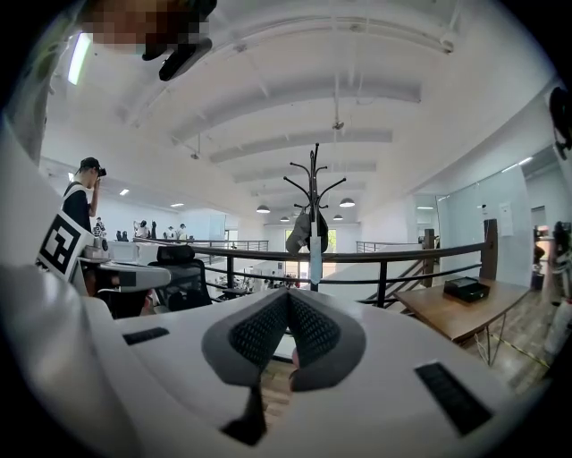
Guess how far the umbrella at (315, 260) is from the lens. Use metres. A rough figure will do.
From the lens, the umbrella at (315, 260) is about 0.7 m away.

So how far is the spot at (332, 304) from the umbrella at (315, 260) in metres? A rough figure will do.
Straight-line distance, the spot at (332, 304) to the umbrella at (315, 260): 0.7 m.

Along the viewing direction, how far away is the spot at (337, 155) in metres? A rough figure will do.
From where the picture was taken, the spot at (337, 155) is about 3.5 m away.

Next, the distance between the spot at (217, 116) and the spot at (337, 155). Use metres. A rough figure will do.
The spot at (337, 155) lies at a distance from the spot at (217, 116) of about 3.2 m.

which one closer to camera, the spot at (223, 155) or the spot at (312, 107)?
Comparing how far the spot at (223, 155) and the spot at (312, 107) are from the camera, the nearer is the spot at (312, 107).

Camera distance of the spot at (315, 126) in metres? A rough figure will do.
The z-distance from the camera to the spot at (315, 126) is 2.7 m.

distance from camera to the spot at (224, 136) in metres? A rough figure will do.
The scene depth at the spot at (224, 136) is 2.8 m.

